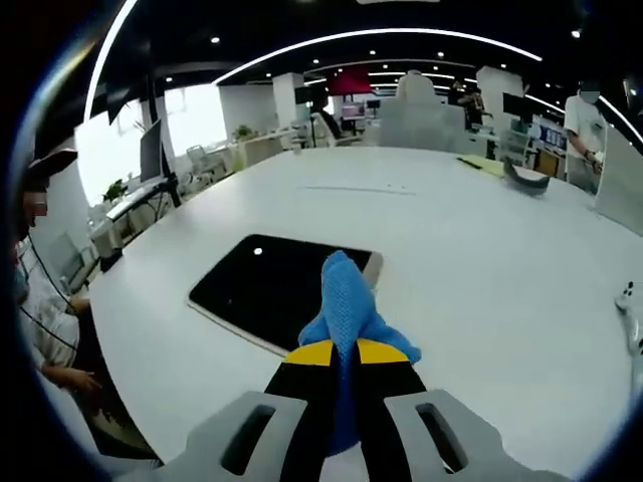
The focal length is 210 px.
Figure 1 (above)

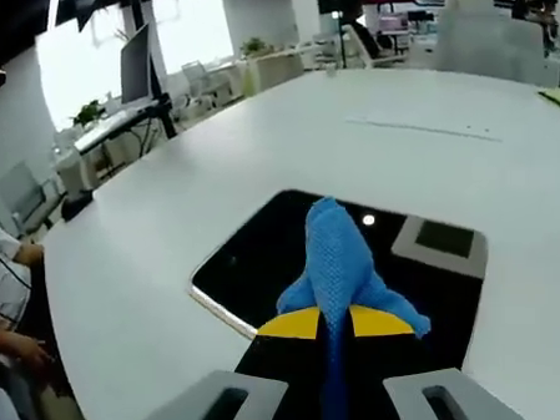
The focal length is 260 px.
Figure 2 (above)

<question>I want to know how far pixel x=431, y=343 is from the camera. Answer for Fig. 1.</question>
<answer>Looks like 0.165 m.</answer>
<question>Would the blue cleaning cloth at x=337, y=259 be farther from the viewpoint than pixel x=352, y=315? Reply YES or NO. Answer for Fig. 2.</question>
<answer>YES</answer>
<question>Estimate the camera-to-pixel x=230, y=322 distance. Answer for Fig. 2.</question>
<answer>Looks like 0.191 m.</answer>
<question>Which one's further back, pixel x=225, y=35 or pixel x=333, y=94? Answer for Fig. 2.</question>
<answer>Pixel x=225, y=35.</answer>
